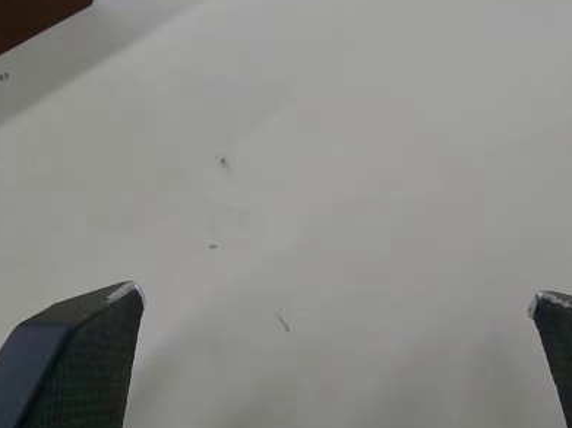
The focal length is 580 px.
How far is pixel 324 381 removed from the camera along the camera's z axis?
0.125m

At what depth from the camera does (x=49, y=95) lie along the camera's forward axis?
0.676 ft

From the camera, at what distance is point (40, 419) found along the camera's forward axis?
0.197ft

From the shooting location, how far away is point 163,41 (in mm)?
221

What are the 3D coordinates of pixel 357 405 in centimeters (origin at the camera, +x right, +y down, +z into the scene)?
(1.6, 4.2, 12.1)

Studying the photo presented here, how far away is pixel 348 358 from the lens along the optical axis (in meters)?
0.128

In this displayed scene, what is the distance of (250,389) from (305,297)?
0.088 ft

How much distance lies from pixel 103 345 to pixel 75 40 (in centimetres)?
17.7

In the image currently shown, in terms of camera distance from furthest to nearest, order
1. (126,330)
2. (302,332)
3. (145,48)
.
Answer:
(145,48)
(302,332)
(126,330)

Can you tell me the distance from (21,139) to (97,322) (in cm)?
13.4

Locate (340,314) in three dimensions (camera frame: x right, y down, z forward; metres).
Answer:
(0.013, 0.024, 0.136)

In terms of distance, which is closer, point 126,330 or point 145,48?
point 126,330

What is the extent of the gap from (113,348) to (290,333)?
0.181 ft

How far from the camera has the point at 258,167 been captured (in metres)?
0.171

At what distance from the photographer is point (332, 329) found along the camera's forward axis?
13.4cm

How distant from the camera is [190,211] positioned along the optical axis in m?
0.162

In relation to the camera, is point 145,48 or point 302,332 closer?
point 302,332

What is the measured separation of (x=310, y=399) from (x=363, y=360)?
0.015 metres

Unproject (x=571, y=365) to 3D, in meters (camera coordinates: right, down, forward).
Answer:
(0.045, 0.024, 0.088)

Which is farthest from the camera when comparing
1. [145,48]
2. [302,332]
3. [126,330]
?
[145,48]

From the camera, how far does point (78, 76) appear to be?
21.2cm

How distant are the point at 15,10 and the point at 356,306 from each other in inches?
6.34
